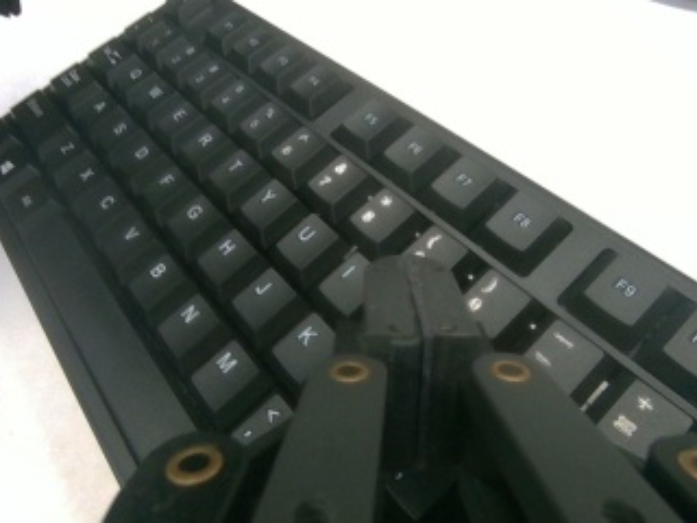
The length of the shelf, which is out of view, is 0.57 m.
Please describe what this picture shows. The picture shows a black gripper in front of a dark keyboard with light lettering, which rests on a white surface.
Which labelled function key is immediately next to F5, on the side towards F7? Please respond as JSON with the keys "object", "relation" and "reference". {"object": "F6 key", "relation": "next to", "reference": "F5 key"}
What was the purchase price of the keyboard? The purchase price of the keyboard cannot be determined from the photo.
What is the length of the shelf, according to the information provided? The length of the shelf is 0.57 m.
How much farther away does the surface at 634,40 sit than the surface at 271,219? Around 0.036 m
